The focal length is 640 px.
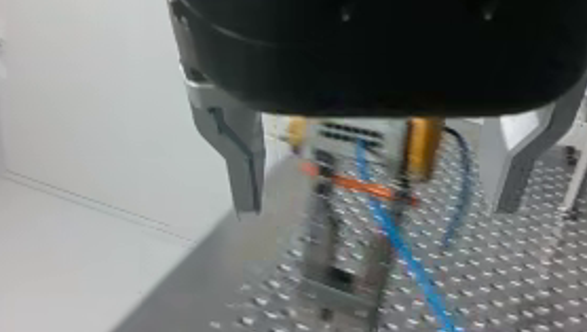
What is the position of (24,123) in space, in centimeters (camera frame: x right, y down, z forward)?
(-66.8, -10.5, 163.8)

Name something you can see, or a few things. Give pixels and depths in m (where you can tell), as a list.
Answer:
- clip post (343, 297): 0.228 m
- connector (353, 136): 0.251 m
- blue cable (417, 267)

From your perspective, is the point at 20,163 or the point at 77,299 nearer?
the point at 77,299

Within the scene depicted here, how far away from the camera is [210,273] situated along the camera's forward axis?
0.424 meters

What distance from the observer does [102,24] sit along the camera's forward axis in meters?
1.432

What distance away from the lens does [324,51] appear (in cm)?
8.5

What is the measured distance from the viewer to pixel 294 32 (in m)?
0.082

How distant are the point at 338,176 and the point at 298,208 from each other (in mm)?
290

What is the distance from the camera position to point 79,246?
1.524 metres

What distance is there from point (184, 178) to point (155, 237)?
0.176 m

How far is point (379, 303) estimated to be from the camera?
23.0 cm

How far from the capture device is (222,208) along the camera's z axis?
59.60 inches

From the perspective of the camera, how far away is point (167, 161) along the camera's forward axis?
1.525 m

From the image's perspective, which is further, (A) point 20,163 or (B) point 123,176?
(A) point 20,163

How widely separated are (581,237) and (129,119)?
3.869 feet

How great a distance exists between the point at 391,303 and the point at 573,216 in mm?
234

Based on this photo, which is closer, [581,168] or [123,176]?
[581,168]

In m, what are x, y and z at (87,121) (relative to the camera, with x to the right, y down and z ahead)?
(-0.491, -0.106, 1.562)
